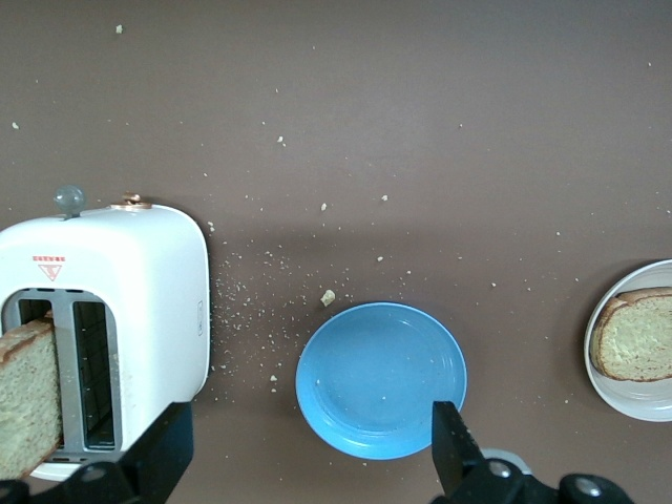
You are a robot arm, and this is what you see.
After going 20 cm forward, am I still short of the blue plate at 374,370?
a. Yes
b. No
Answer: a
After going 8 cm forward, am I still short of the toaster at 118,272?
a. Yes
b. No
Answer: a
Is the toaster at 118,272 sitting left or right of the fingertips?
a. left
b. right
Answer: a
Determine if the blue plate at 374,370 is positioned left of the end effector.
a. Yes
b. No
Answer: b
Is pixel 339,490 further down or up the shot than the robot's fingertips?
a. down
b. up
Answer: a
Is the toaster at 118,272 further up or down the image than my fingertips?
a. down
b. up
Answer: b
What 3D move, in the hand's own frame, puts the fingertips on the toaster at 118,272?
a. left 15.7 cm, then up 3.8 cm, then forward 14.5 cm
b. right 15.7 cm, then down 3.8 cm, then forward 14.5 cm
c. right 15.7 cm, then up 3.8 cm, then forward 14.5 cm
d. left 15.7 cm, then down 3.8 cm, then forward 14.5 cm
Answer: a
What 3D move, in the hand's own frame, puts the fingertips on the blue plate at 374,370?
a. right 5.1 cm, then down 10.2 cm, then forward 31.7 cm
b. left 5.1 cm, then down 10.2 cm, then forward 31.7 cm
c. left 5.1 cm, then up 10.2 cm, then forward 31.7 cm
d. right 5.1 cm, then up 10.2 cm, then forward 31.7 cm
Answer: a
